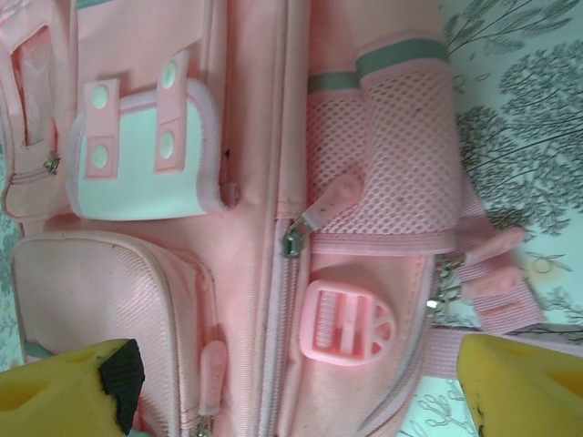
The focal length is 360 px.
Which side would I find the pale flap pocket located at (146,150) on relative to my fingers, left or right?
For the pale flap pocket located at (146,150), it's left.
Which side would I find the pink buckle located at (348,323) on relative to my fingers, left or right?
For the pink buckle located at (348,323), it's right.
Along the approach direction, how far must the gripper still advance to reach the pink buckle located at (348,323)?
4.9 cm in the pointing direction.
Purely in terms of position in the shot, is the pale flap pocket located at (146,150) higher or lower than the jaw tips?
The pale flap pocket located at (146,150) is higher in the shot.
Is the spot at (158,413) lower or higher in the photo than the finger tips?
In the photo, the spot at (158,413) appears lower than the finger tips.
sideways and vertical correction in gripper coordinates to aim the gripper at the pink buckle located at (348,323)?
The sideways and vertical offset from the gripper's axis to the pink buckle located at (348,323) is 2.2 cm to the right and 3.4 cm down.
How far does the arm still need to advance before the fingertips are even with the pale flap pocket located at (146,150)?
10.7 cm ahead.
